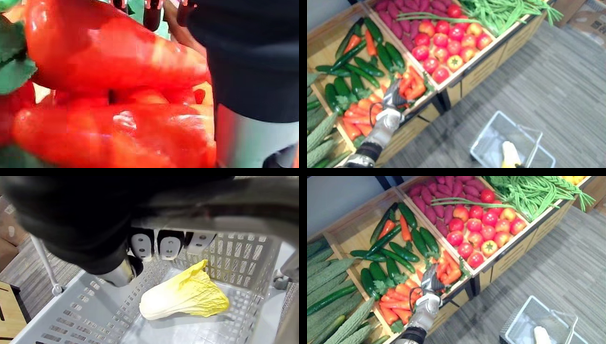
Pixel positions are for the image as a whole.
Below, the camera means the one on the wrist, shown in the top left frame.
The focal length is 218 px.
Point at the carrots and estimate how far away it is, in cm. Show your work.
Location: (114, 45)
Opposite edges: (101, 91), (125, 15)
Size in the image = √((125 − 101)² + (91 − 15)²) = 80 px
True size ≈ 3.7 cm
Distance from the camera = focal length × true size ÷ size in the image = 218 × 3.7 ÷ 80 = 10.1 cm
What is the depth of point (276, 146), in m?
0.069
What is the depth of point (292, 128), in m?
0.065
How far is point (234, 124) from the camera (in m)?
0.071
